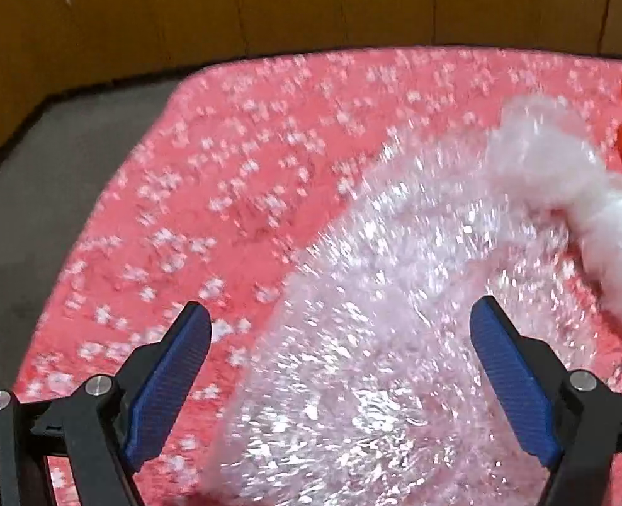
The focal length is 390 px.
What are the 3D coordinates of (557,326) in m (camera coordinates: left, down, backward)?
(-0.106, 0.036, -0.144)

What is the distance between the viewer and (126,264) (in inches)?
8.02

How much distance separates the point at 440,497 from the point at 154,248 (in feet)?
0.61

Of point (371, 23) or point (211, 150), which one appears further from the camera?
point (371, 23)

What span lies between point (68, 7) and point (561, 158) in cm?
188.0

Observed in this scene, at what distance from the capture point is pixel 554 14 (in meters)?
1.11

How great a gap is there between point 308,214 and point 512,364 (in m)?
0.15

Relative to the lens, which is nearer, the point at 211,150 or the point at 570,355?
the point at 570,355

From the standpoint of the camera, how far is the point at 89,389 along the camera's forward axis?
2.82 inches

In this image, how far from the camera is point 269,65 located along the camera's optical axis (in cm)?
34.9

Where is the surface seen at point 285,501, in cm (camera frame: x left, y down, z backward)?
(1.1, 9.0, -12.0)

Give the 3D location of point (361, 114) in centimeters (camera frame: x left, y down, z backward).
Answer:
(-3.7, -10.1, -27.0)

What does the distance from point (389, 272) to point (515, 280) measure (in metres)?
0.06

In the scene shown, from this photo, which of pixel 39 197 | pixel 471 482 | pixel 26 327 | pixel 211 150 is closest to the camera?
pixel 471 482

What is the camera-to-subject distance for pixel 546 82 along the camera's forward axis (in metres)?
0.28

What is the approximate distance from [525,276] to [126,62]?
5.836 ft

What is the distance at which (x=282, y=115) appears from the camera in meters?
0.28

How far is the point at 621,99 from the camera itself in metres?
0.25

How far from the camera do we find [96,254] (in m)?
0.21

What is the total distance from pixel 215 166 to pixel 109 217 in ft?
0.27

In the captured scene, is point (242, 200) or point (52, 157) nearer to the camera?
point (242, 200)

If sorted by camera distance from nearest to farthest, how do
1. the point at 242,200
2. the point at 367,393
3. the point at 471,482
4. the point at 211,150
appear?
the point at 471,482 < the point at 367,393 < the point at 242,200 < the point at 211,150

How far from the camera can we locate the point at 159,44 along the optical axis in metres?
1.37
